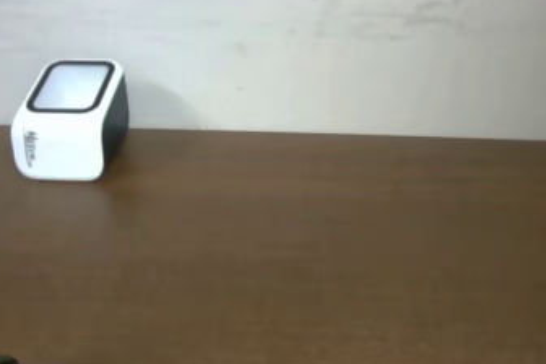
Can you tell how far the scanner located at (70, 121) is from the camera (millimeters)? 499 millimeters
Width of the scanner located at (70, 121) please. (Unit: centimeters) 11.6 centimeters
